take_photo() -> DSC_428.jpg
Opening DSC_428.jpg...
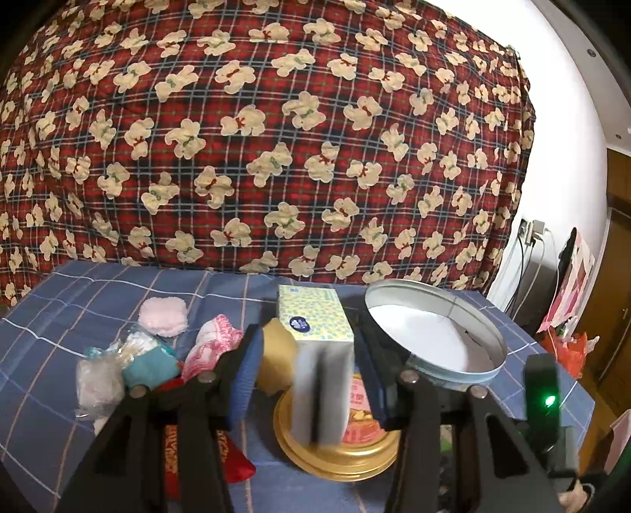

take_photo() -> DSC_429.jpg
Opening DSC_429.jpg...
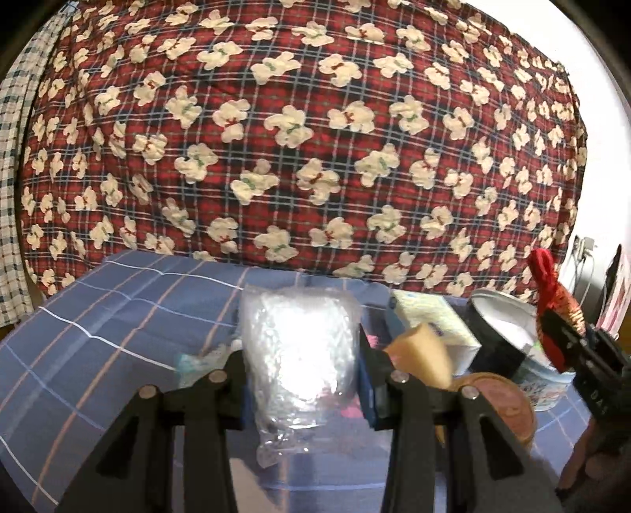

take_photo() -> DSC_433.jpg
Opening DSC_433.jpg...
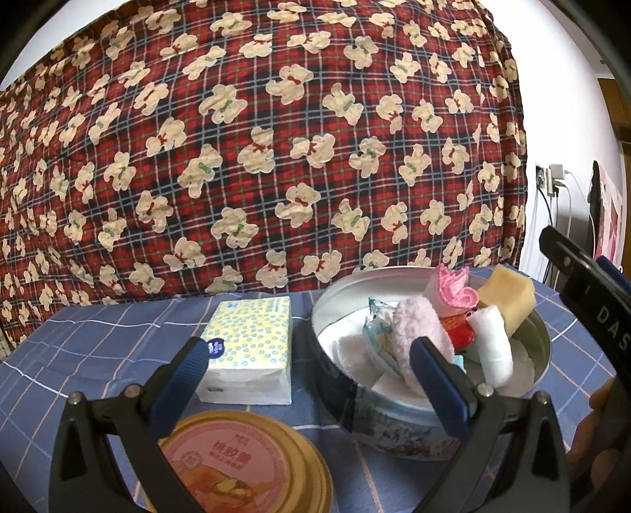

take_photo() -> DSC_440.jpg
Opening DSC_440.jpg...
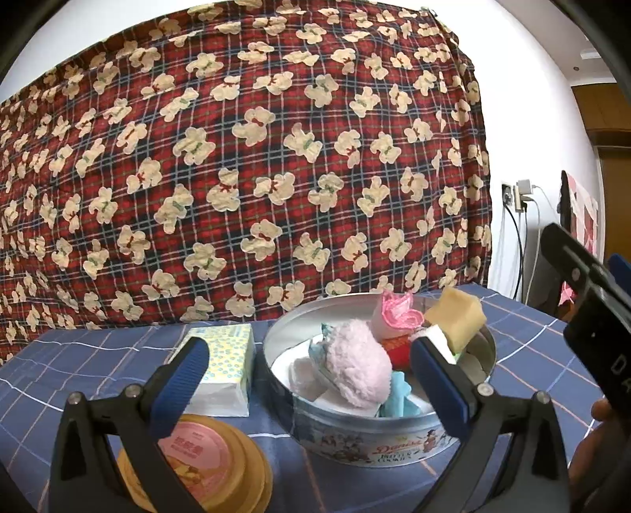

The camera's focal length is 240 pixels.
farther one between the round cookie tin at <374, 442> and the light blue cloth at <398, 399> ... the light blue cloth
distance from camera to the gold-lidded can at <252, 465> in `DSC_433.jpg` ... 9.7 cm
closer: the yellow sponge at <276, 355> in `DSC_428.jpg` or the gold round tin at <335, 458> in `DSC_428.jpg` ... the gold round tin
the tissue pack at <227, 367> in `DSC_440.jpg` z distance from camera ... 21.7 cm
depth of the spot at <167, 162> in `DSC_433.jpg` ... 31.0 cm
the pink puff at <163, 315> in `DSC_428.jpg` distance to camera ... 27.0 cm
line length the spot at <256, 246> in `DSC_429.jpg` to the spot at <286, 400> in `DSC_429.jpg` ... 36.2 cm
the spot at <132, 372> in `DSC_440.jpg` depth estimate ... 25.9 cm
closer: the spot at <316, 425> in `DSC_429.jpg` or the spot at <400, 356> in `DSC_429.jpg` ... the spot at <316, 425> in `DSC_429.jpg`
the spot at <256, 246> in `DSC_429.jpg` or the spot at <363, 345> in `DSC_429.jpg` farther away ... the spot at <256, 246> in `DSC_429.jpg`
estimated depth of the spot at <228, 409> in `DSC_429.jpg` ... 6.5 cm
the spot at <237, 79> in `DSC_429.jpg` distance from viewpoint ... 28.9 cm
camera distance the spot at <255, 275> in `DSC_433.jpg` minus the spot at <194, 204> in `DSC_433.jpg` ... 7.6 cm
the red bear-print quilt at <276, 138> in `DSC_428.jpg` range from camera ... 36.5 cm
